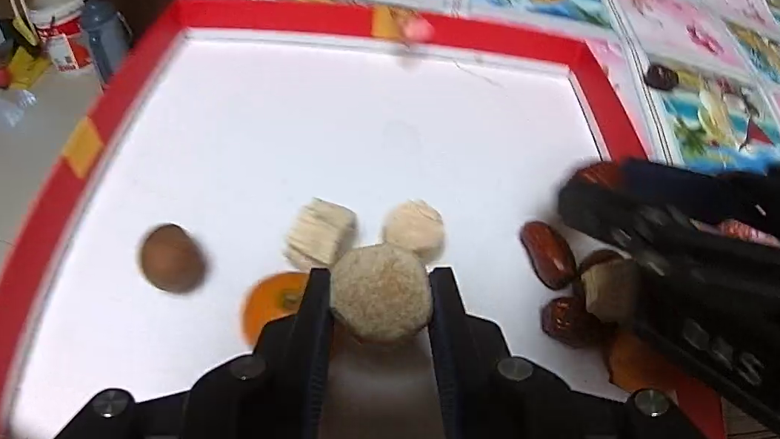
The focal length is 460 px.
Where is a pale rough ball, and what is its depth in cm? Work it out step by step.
Pixel: (380, 291)
Edge pixels: (330, 293), (430, 293)
Span in the image = 430 - 330 = 100 px
True span ≈ 2.3 cm
Distance from the camera = focal length · true span / span in the image = 460 · 2.3 / 100 = 10.6 cm
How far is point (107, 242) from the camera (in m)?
0.168
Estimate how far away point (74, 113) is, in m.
1.371
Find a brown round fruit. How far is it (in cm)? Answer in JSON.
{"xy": [170, 257], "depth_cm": 14.6}
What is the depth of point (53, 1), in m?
1.339
